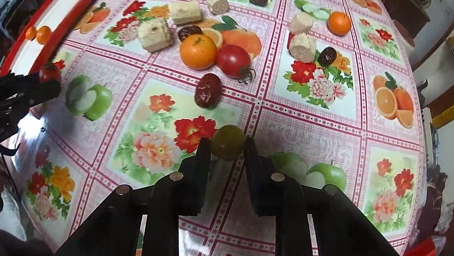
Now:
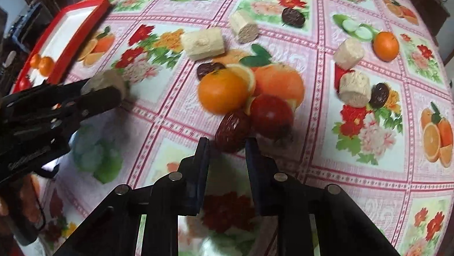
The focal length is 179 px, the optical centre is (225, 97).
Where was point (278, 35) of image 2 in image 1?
[244, 10]
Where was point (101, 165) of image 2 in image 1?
[92, 106]
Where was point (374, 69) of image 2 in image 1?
[327, 40]
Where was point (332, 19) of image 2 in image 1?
[293, 2]
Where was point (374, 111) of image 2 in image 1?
[323, 68]
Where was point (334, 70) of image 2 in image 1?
[288, 36]
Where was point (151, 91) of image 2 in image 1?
[141, 47]
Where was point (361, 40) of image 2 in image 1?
[318, 19]
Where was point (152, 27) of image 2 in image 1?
[143, 2]
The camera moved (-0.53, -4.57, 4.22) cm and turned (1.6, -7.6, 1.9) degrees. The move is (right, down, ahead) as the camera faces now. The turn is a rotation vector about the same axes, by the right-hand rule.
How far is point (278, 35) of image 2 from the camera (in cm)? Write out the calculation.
In image 1: (244, 10)
Lens distortion: too large to triangulate
Depth: about 17.6 cm
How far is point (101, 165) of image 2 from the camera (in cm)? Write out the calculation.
In image 1: (92, 106)
Lens distortion: too large to triangulate
Depth: about 12.9 cm
